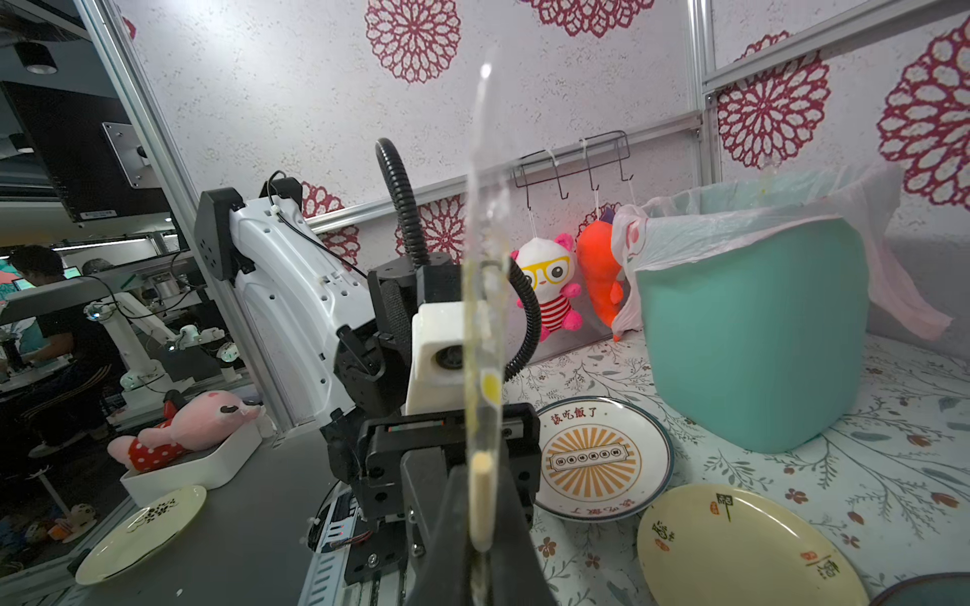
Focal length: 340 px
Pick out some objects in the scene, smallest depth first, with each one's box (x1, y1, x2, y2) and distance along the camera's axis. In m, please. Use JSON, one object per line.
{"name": "cream plate", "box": [637, 484, 868, 606], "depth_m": 0.317}
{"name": "teal trash bin", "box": [636, 219, 868, 453], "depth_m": 0.339}
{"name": "white plate with orange pattern", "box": [536, 396, 673, 523], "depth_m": 0.431}
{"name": "cream plate", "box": [75, 485, 206, 585], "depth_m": 0.534}
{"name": "pink pig plush toy", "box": [107, 391, 261, 472], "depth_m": 0.590}
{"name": "white plastic tray", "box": [121, 420, 262, 507], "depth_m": 0.590}
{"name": "pink bear plush toy", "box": [512, 233, 583, 342], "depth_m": 0.642}
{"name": "orange plush toy", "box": [576, 220, 623, 328], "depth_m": 0.676}
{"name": "black metal hook rack", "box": [512, 130, 633, 210], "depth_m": 0.696}

